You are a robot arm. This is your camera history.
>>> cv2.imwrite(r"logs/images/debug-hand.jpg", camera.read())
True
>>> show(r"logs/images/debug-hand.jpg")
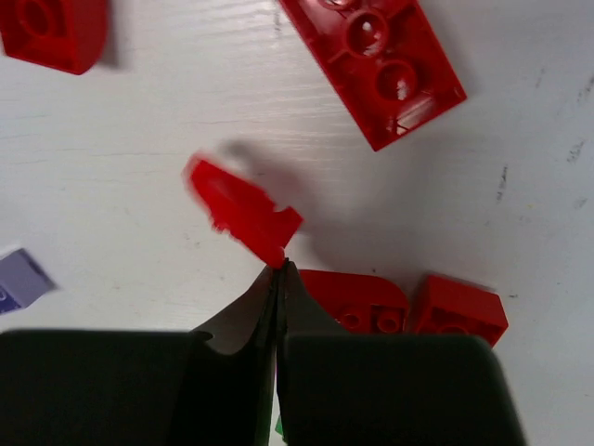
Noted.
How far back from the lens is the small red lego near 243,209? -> around 0.131m
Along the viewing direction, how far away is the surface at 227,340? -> around 0.072m
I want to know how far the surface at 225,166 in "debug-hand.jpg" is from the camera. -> around 0.162m
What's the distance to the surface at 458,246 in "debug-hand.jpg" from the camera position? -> around 0.155m
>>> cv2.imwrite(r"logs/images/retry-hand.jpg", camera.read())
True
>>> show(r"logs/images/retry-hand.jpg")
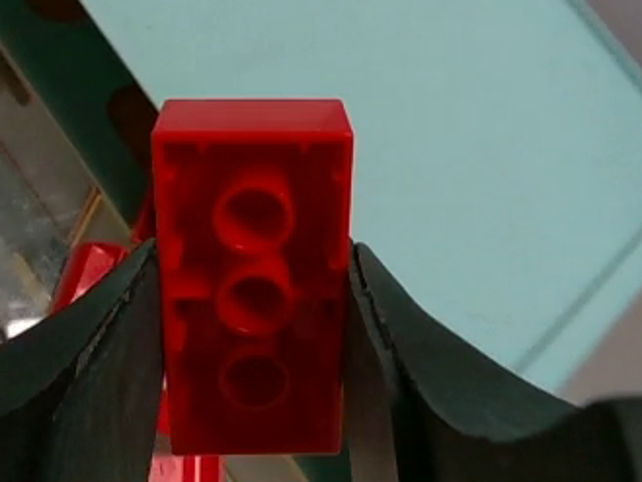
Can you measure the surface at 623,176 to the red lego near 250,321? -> around 0.255m
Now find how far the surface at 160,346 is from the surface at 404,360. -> around 0.054m
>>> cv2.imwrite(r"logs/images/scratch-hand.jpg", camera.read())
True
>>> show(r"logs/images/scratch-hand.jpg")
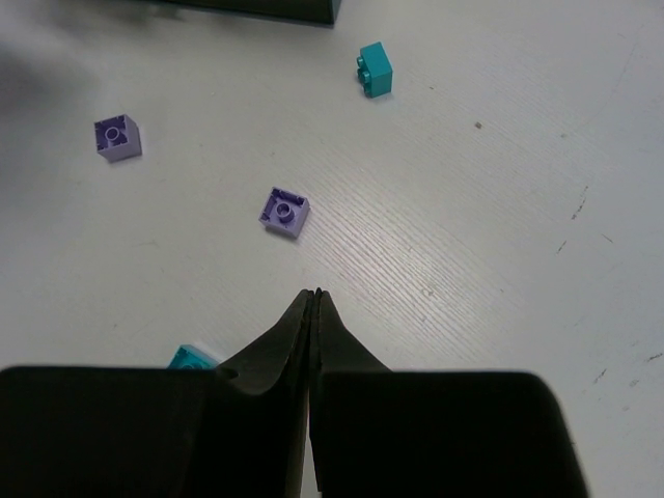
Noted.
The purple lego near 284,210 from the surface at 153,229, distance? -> around 0.125m
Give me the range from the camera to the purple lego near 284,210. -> around 0.354m
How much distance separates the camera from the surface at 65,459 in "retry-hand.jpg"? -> around 0.076m
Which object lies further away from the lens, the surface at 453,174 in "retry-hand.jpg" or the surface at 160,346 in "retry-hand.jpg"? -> the surface at 453,174 in "retry-hand.jpg"
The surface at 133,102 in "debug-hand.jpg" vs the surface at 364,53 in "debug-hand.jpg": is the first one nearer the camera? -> no
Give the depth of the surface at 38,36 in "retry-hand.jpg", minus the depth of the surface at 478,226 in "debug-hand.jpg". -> 0.169m
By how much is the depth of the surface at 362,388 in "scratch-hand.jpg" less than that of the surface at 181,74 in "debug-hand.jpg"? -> 0.112m
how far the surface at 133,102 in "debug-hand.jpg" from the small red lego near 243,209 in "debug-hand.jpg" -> around 0.075m
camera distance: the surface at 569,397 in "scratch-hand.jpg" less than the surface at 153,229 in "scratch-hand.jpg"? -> yes
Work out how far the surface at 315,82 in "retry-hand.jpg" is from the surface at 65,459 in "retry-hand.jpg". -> around 0.219m
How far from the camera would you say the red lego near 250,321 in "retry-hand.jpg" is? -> around 0.131m
